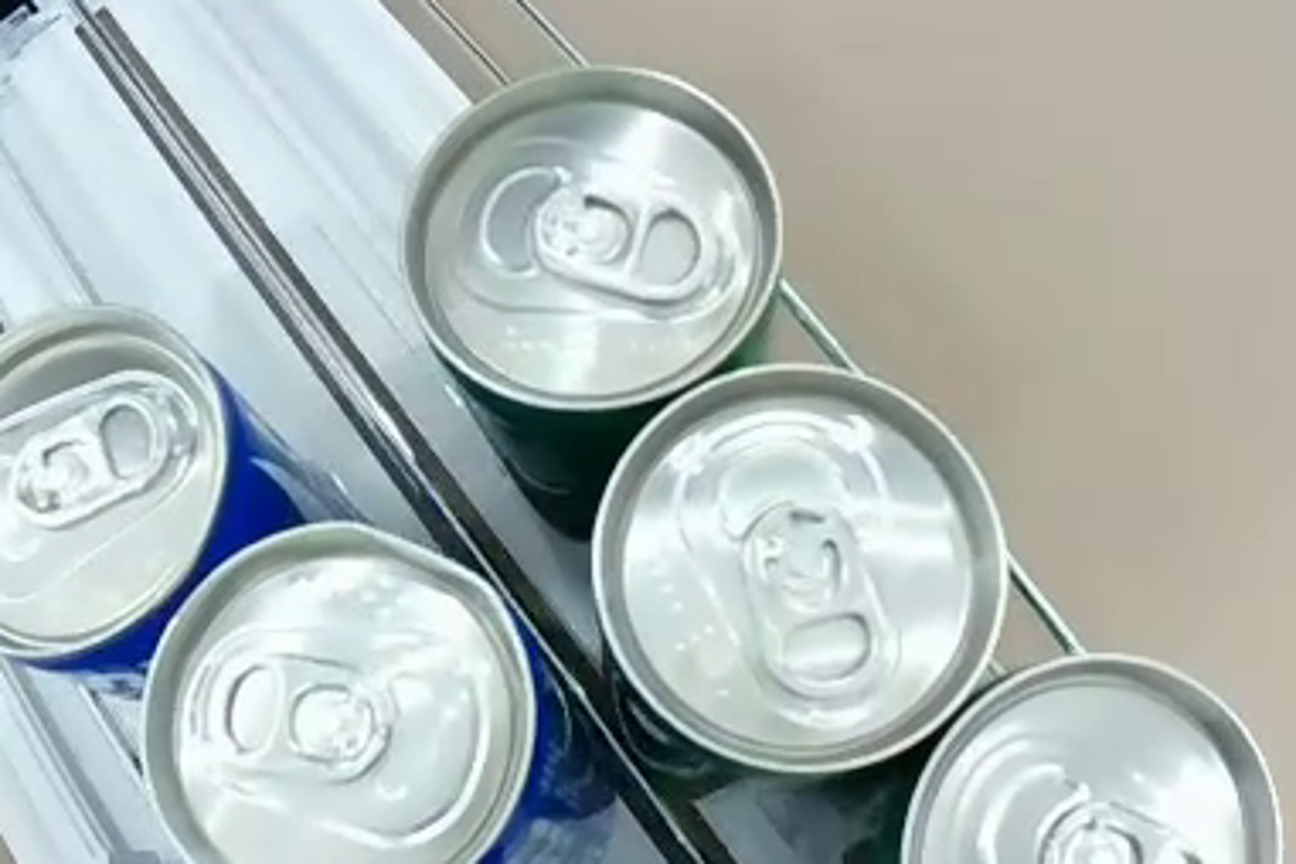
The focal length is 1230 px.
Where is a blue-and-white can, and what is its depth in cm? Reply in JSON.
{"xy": [362, 753], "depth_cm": 14.7}
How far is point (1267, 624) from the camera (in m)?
0.272
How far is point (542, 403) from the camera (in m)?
0.156
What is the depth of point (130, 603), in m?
0.160
